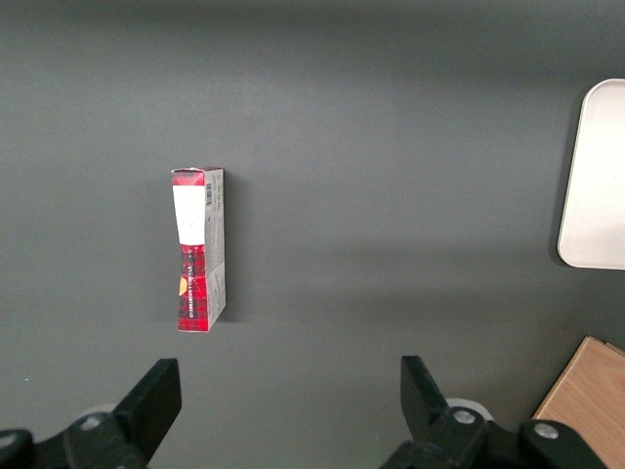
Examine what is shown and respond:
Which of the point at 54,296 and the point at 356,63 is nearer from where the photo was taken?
the point at 356,63

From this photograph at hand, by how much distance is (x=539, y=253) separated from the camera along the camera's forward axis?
54.7cm

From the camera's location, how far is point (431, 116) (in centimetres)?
50.6

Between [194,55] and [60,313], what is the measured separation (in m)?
0.418

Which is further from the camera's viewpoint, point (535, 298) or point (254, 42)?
point (535, 298)

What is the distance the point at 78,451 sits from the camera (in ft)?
0.282

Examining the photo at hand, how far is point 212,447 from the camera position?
60.6cm

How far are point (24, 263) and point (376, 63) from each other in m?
0.565

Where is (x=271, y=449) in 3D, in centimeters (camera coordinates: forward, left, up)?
(60.8, 7.0, -33.9)

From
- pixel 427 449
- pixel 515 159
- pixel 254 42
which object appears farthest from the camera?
pixel 515 159

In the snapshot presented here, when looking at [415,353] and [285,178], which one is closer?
[285,178]

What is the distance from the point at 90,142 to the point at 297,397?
474 mm

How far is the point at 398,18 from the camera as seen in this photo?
48.1cm

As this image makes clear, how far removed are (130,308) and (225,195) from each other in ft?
0.727

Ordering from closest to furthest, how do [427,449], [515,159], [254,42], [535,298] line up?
[427,449] < [254,42] < [515,159] < [535,298]

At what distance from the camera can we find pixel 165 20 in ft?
1.578

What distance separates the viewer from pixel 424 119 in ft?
1.663

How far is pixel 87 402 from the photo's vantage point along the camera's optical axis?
61.1cm

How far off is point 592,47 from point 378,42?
27.9cm

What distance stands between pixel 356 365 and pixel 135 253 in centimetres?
36.8

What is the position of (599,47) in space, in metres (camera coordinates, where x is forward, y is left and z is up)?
(0.492, -0.369, 0.250)

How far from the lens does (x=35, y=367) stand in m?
0.575

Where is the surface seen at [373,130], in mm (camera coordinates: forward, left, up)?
(510, -79, 147)
